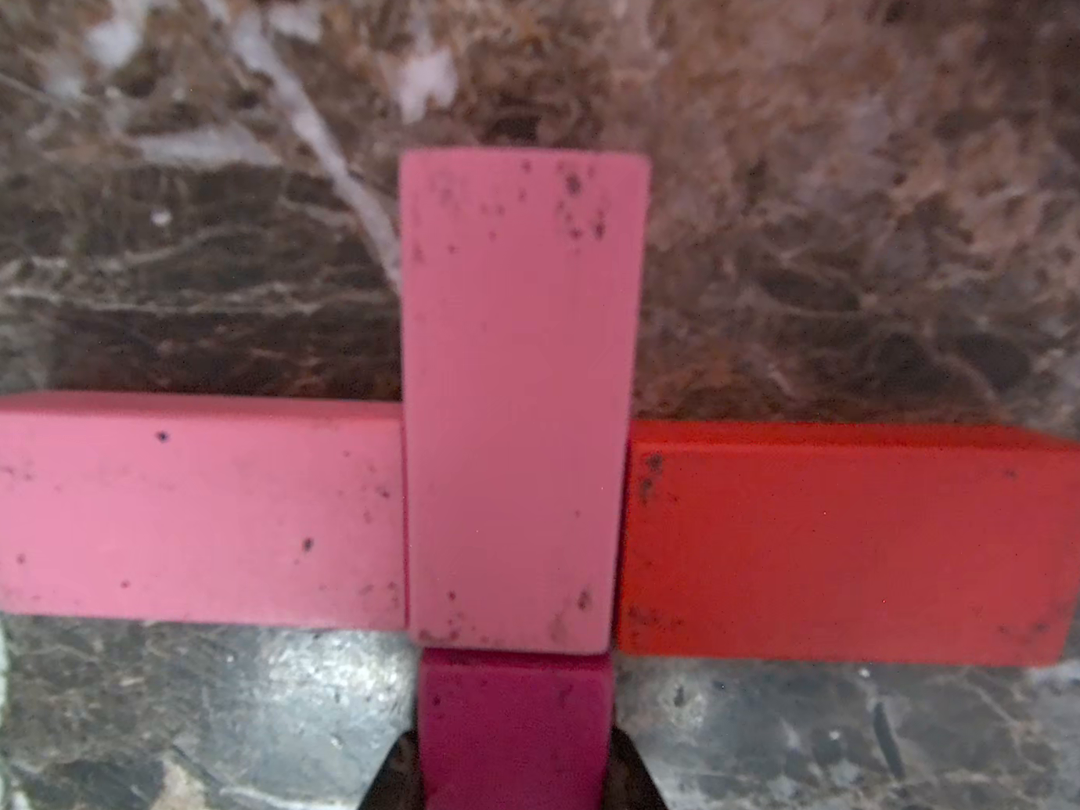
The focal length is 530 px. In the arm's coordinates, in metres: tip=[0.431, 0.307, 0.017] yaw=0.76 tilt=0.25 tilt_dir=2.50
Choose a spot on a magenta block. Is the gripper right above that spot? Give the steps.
Magenta block: pixel (512, 702)
Where the gripper would land: (508, 753)
Gap right in the picture ≈ 0.001 m
Gap up in the picture ≈ 0.020 m
Picture right, in the arm's axes = (cos(yaw), sin(yaw)) = (cos(0.76), sin(0.76)) = (0.725, 0.689)
Picture up, in the arm's axes = (-sin(yaw), cos(yaw)) = (-0.689, 0.725)
Move = gap right × picture right + gap up × picture up = 0.001 × (0.725, 0.689) + 0.020 × (-0.689, 0.725) = (-0.013, 0.015) m
New position = tip + move = (0.431, 0.307) + (-0.013, 0.015) = (0.418, 0.322) m
Distance to move = √((-0.013)² + 0.015²) = 0.01985 m
Lined up (within 0.02 m)? 0.01985 < 0.02, so yes
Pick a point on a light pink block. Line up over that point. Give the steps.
Light pink block: pixel (522, 401)
Where the gripper would land: (508, 753)
Gap right in the picture ≈ 0.002 m
Gap up in the picture ≈ 0.062 m
Picture right, in the arm's axes = (cos(yaw), sin(yaw)) = (cos(0.76), sin(0.76)) = (0.725, 0.689)
Picture up, in the arm's axes = (-sin(yaw), cos(yaw)) = (-0.689, 0.725)
Move = gap right × picture right + gap up × picture up = 0.002 × (0.725, 0.689) + 0.062 × (-0.689, 0.725) = (-0.041, 0.046) m
New position = tip + move = (0.431, 0.307) + (-0.041, 0.046) = (0.390, 0.353) m
Distance to move = √((-0.041)² + 0.046²) = 0.062 m
Lined up before the move (within 0.02 m)? 0.062 ≥ 0.02, so no
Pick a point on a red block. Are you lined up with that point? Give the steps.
Red block: pixel (851, 539)
Where the gripper would land: (508, 753)
Gap right in the picture ≈ 0.046 m
Gap up in the picture ≈ 0.045 m
Picture right, in the arm's axes = (cos(yaw), sin(yaw)) = (cos(0.76), sin(0.76)) = (0.725, 0.689)
Picture up, in the arm's axes = (-sin(yaw), cos(yaw)) = (-0.689, 0.725)
Move = gap right × picture right + gap up × picture up = 0.046 × (0.725, 0.689) + 0.045 × (-0.689, 0.725) = (0.002, 0.064) m
New position = tip + move = (0.431, 0.307) + (0.002, 0.064) = (0.433, 0.371) m
Distance to move = √(0.002² + 0.064²) = 0.064 m
Lined up (within 0.02 m)? 0.064 ≥ 0.02, so no
